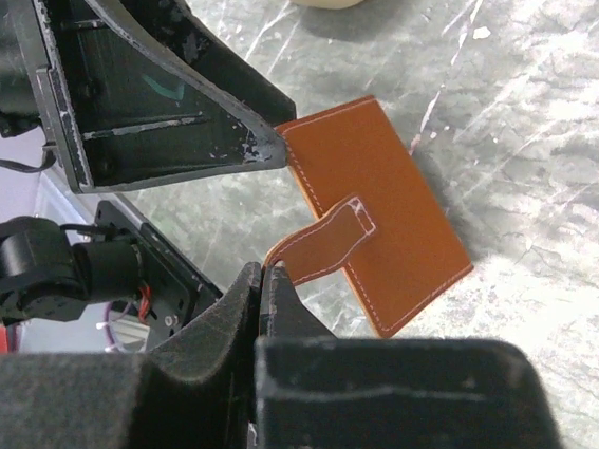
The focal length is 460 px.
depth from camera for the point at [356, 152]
Approx. 0.227 meters

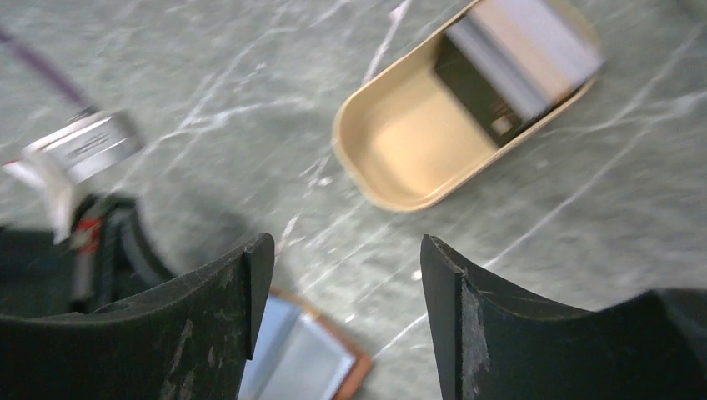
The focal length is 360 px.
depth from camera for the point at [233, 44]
Approx. 0.349 meters

